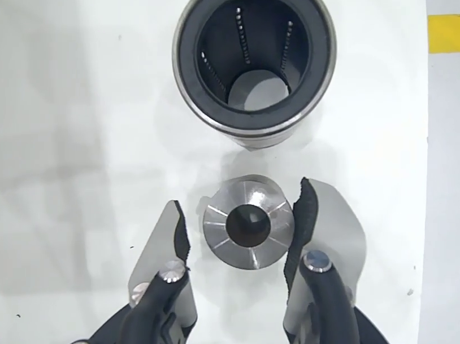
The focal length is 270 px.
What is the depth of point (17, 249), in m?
0.180
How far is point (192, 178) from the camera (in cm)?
15.9
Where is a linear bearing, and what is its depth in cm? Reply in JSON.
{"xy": [254, 56], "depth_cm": 12.6}
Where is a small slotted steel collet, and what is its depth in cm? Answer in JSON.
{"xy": [244, 231], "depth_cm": 10.6}
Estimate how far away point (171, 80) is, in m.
0.151
